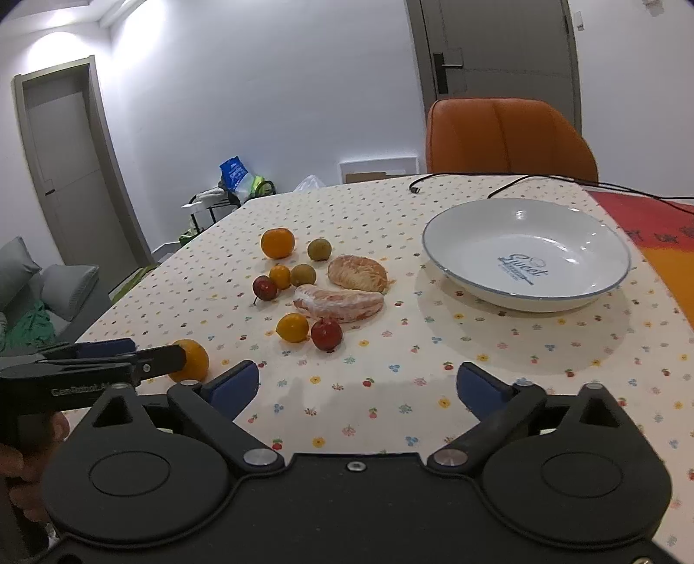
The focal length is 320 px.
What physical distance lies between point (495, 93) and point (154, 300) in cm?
175.3

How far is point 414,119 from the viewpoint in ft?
5.210

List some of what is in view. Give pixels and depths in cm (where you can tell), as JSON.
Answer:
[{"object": "red-orange mat", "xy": [651, 217]}, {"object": "empty white plate", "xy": [526, 254], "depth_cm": 30.8}]

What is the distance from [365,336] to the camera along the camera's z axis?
25.5cm

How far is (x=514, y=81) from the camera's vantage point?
1.303m

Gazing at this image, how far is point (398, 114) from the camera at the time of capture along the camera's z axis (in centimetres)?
159.3

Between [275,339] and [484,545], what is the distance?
254 mm

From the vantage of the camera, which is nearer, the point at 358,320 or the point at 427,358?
the point at 427,358

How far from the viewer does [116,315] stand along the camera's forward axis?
359 millimetres

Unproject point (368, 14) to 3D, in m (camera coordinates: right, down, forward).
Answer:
(0.062, -1.461, 1.287)

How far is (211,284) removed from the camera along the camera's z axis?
1.253 ft

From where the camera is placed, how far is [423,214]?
0.447m

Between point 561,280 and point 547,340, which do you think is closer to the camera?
point 547,340

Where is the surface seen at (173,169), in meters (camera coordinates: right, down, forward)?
(-1.446, -0.917, 2.137)

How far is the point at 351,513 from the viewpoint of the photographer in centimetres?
4.3

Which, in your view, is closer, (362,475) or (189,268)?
(362,475)

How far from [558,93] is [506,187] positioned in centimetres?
140.7

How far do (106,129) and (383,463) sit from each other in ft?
10.050
